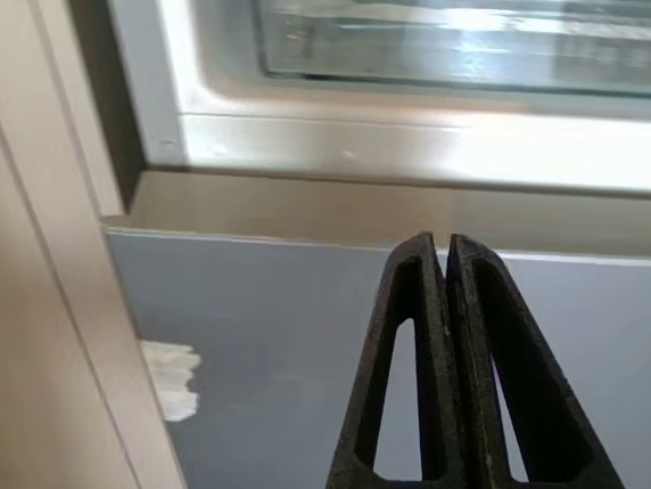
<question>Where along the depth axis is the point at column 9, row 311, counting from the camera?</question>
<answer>63.5 centimetres.</answer>
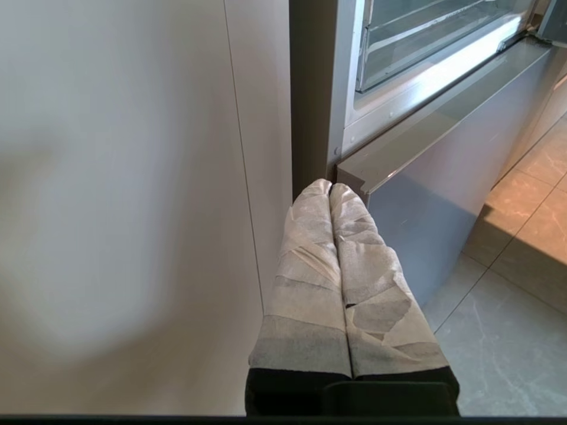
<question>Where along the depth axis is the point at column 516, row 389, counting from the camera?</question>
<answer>99.0 centimetres.</answer>
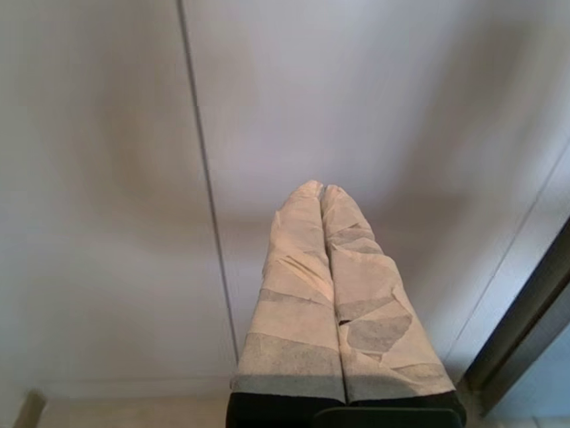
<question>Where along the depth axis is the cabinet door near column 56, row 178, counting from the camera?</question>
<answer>52.4 centimetres.</answer>
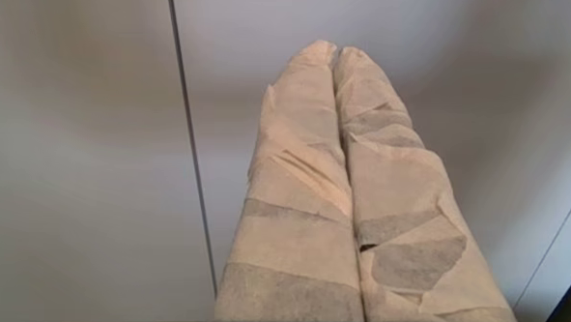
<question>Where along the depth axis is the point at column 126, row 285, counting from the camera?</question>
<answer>89.1 centimetres.</answer>
